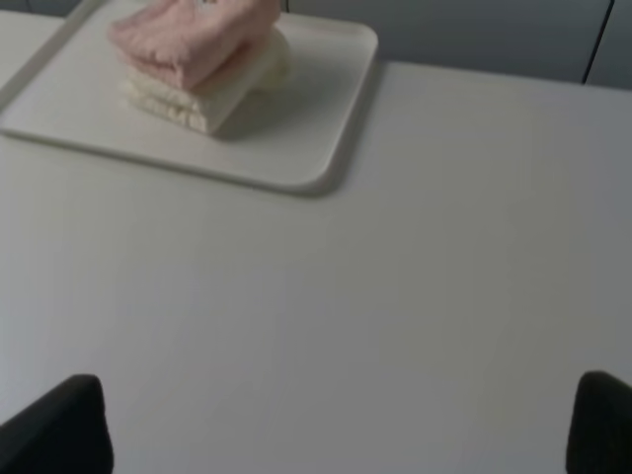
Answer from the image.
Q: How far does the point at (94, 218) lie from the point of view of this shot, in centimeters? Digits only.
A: 55
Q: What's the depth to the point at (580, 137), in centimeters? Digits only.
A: 59
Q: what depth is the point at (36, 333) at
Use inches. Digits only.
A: 19
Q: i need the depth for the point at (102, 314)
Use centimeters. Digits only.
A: 48
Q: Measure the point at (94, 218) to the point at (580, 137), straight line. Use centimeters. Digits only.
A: 47
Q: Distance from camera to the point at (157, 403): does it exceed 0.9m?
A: no
